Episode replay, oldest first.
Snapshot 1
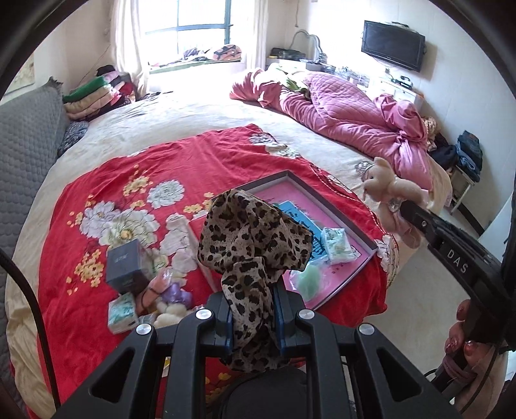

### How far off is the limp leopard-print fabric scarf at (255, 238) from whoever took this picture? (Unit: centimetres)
About 10.8cm.

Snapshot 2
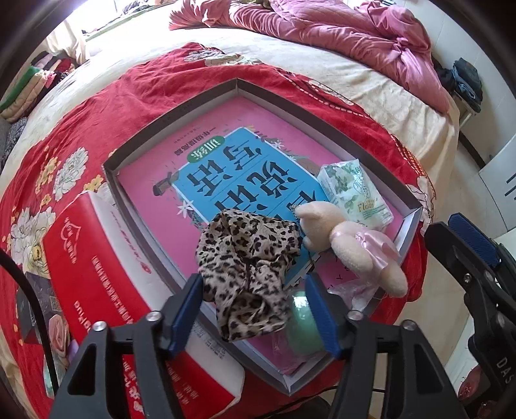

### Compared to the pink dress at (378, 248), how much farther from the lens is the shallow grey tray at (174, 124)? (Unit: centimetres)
11.2cm more distance.

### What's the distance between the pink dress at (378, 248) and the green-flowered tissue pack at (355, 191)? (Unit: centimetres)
They're about 7.5cm apart.

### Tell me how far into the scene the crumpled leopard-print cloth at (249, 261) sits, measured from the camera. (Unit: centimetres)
It's about 13.3cm away.

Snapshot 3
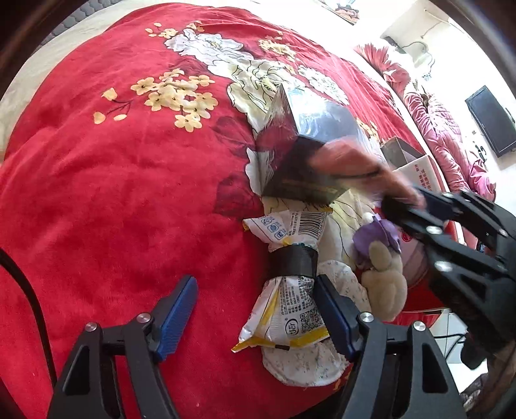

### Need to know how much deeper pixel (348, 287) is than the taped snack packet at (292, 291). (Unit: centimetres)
It's 3.1cm deeper.

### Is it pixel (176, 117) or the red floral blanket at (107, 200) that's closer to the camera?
It looks like the red floral blanket at (107, 200) is nearer.

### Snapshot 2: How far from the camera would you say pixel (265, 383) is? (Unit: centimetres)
Somewhere near 13.5cm.

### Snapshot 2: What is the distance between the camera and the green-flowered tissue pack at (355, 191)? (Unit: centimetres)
The depth is 16.7cm.

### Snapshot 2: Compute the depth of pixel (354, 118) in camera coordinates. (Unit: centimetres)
Its depth is about 23.7cm.

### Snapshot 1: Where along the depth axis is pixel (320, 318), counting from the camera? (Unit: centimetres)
It's 7.5cm away.

